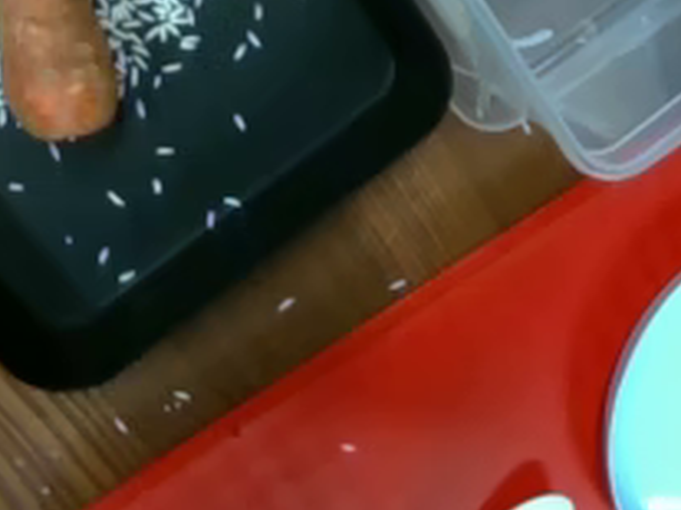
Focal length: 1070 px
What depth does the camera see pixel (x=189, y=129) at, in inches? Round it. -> 16 inches
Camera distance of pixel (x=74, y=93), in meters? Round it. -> 0.35 meters
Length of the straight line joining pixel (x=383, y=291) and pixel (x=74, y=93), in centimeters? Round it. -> 15 centimeters
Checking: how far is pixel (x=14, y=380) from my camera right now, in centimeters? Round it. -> 42 centimeters
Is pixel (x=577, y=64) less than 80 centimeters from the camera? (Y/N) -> Y
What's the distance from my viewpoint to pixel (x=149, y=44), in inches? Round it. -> 15 inches
